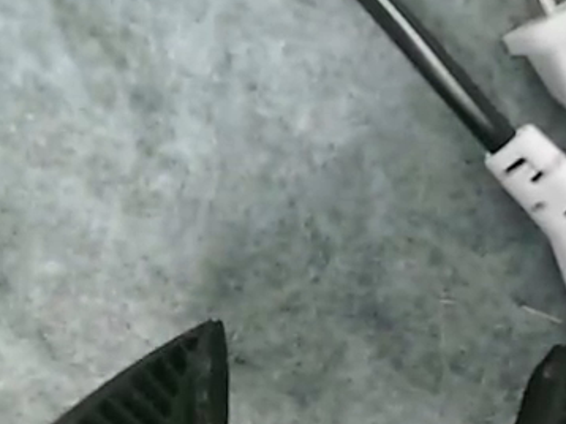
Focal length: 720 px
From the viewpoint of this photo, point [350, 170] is 13 cm away.
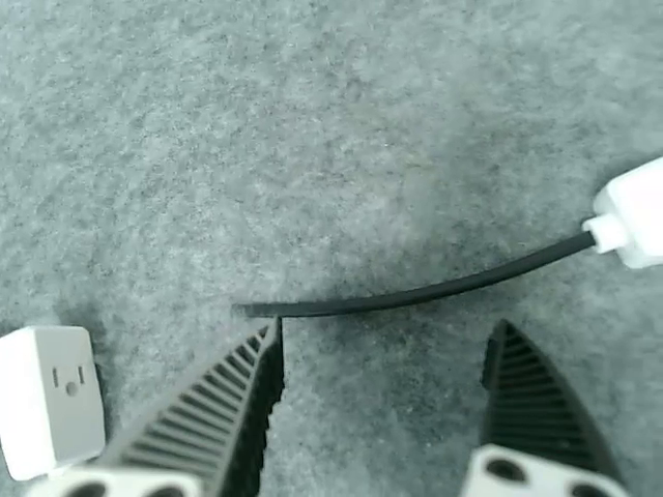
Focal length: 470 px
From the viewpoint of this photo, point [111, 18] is 21 cm away.
